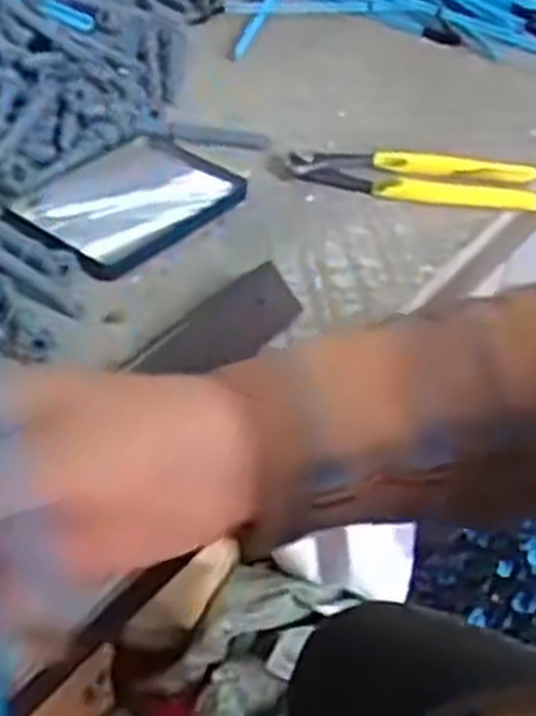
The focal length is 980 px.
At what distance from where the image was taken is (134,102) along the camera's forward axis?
0.699 m

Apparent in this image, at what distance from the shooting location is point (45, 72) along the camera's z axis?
70.0 cm

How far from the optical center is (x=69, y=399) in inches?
11.82

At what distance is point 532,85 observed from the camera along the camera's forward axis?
0.761 metres

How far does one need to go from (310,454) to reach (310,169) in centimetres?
36.9

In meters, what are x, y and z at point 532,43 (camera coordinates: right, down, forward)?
(0.210, -0.248, 0.800)

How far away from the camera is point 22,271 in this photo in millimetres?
554

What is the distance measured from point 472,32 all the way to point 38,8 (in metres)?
0.341

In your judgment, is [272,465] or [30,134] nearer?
[272,465]

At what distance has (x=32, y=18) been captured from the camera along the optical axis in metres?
0.728

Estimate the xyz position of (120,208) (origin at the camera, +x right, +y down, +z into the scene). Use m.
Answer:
(-0.092, -0.093, 0.621)

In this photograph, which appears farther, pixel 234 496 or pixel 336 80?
pixel 336 80

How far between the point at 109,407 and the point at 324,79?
0.518 m

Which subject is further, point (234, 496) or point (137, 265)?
point (137, 265)

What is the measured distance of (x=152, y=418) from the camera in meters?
0.305

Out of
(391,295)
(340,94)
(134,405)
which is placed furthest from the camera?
(340,94)

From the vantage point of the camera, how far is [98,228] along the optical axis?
60.4cm

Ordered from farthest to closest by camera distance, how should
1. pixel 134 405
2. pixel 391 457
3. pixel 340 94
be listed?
pixel 340 94 > pixel 391 457 > pixel 134 405

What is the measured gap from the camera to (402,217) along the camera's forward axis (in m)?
0.629

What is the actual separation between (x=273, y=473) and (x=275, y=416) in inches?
0.76

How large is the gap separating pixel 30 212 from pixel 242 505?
34.6 cm

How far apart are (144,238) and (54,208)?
63 mm

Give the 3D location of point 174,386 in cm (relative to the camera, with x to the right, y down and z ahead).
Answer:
(-3.0, 0.9, 31.5)
